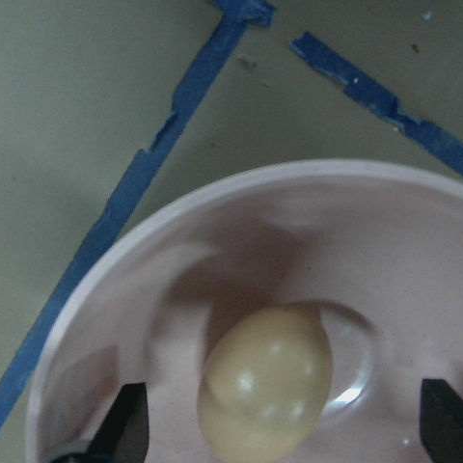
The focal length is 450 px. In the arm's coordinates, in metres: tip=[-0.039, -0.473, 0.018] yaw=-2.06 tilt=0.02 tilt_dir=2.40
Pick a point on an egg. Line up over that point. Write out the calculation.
Egg: at (263, 391)
Spot straight below the gripper: (280, 393)
Offset right in the image ≈ -0.006 m
Offset up in the image ≈ 0.008 m
Image right, in the arm's axes = (cos(yaw), sin(yaw)) = (cos(-2.06), sin(-2.06)) = (-0.470, -0.883)
Image up, in the arm's axes = (-sin(yaw), cos(yaw)) = (0.883, -0.470)
Move = offset right × image right + offset up × image up = -0.006 × (-0.470, -0.883) + 0.008 × (0.883, -0.470) = (0.010, 0.002) m
New position = tip + move = (-0.039, -0.473) + (0.010, 0.002) = (-0.029, -0.471) m
Distance to move = √(0.010² + 0.002²) = 0.010 m
Lined up before moving (within 0.02 m)? 0.010 < 0.02, so yes
